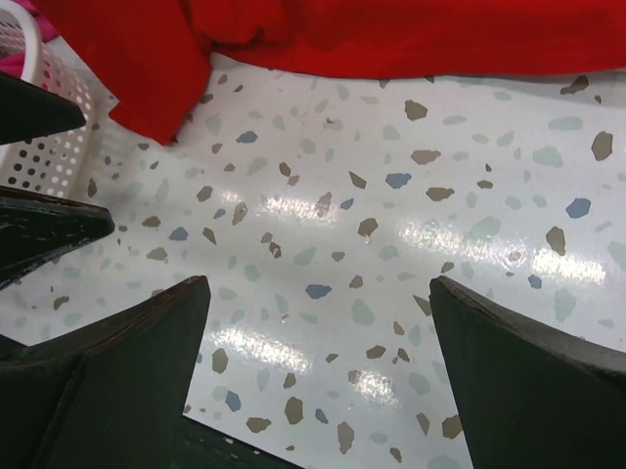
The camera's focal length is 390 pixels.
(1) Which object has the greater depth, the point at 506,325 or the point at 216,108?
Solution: the point at 216,108
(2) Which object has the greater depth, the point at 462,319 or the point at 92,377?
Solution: the point at 462,319
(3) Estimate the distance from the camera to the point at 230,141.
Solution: 336 millimetres
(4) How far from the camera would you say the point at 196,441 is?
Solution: 295 millimetres
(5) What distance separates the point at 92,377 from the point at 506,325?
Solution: 92 millimetres
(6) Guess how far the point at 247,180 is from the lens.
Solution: 324 millimetres
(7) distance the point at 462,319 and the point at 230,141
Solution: 274 millimetres
